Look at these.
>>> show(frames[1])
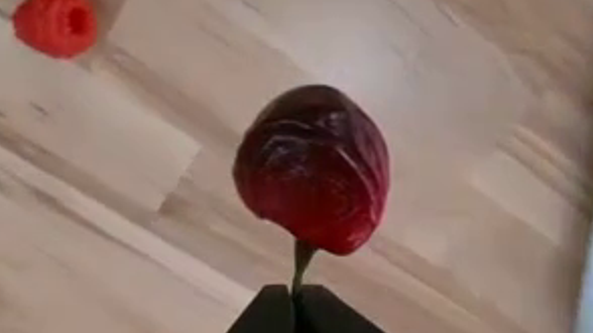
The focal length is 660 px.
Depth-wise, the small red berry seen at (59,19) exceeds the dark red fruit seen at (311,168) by 9.6 centimetres.
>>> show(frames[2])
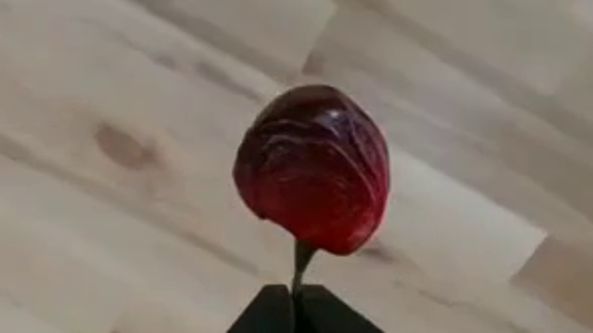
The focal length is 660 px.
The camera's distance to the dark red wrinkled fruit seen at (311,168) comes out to 10.5 centimetres.
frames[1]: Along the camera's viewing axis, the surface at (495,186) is 25.6 centimetres out.
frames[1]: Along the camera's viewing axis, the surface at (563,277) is 27.6 centimetres out.
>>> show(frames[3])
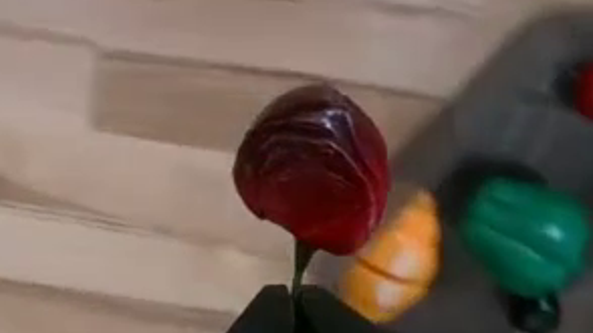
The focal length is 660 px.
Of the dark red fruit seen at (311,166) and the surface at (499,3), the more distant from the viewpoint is the surface at (499,3).
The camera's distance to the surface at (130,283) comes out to 33.6 centimetres.
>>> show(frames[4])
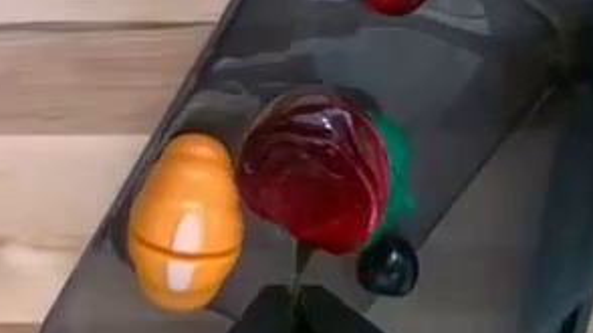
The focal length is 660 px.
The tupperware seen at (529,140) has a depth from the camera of 27.8 centimetres.
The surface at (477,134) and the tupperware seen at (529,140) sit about 2.2 centimetres from each other.
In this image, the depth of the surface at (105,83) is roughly 25.0 centimetres.
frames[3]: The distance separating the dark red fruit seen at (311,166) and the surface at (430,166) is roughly 22.8 centimetres.
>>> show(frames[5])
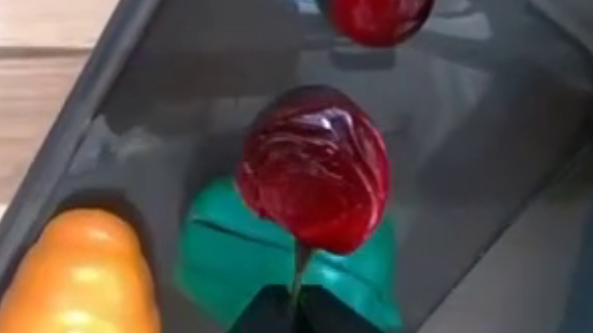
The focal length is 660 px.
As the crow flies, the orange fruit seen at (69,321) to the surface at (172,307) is 4.5 centimetres.
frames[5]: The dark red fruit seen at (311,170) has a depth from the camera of 11.0 centimetres.
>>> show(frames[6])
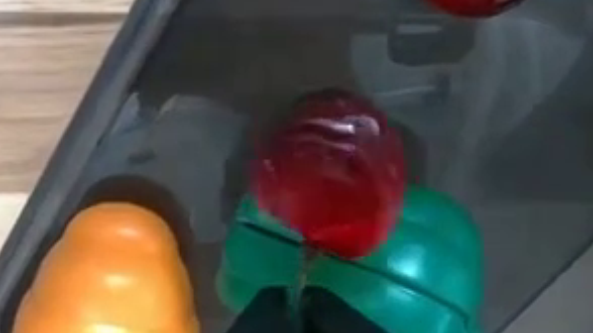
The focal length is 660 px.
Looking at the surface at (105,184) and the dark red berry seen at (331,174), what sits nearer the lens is the dark red berry seen at (331,174).
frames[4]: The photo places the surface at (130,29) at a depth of 24.4 centimetres.
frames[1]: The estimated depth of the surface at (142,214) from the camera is 25.3 centimetres.
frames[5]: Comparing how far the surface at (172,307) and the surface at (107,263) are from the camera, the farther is the surface at (172,307).
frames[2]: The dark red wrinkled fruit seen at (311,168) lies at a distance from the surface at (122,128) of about 22.9 centimetres.
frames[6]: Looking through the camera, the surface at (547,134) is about 16.1 centimetres away.
